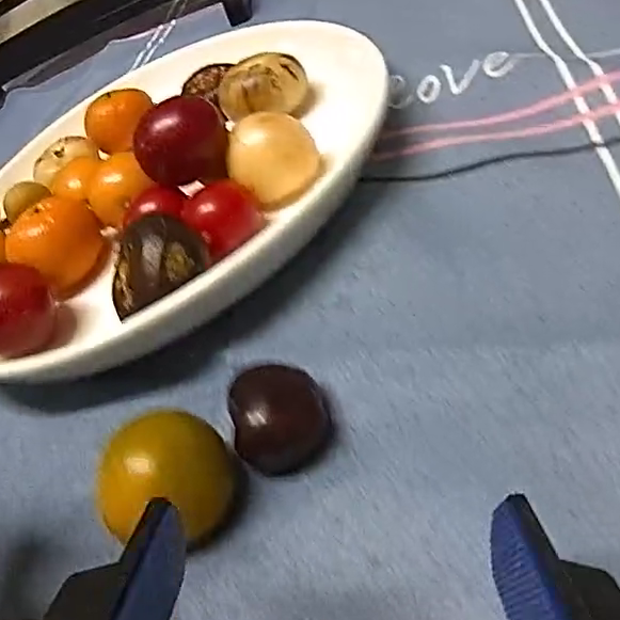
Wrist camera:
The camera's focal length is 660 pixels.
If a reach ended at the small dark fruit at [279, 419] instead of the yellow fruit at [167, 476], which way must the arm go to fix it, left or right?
Left
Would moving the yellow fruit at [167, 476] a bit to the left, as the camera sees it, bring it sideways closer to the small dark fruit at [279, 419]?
No
